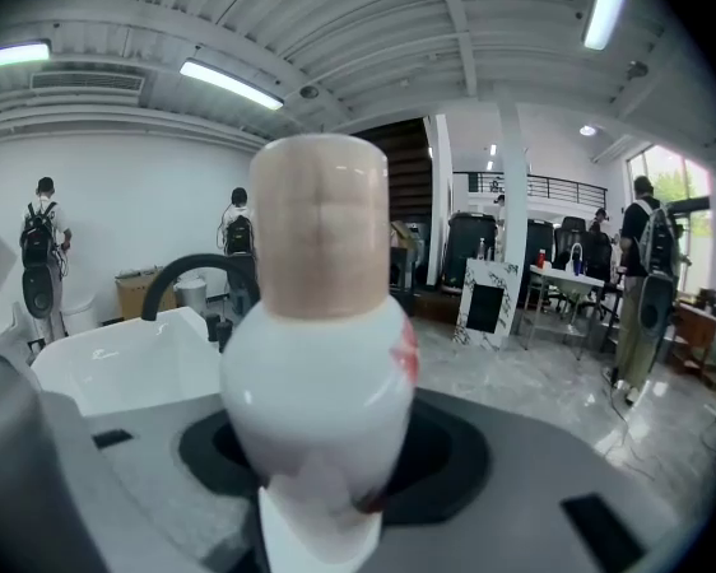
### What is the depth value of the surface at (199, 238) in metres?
Depth: 2.30 m.

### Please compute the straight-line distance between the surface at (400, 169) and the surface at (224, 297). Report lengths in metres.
Approximately 3.84 m.

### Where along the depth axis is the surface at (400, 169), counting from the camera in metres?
Around 3.24 m.

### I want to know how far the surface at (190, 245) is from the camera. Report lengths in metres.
2.20 m from the camera.

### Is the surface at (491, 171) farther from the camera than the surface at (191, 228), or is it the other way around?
Farther: the surface at (491, 171)

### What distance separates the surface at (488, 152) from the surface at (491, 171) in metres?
Around 1.01 m, point to point.

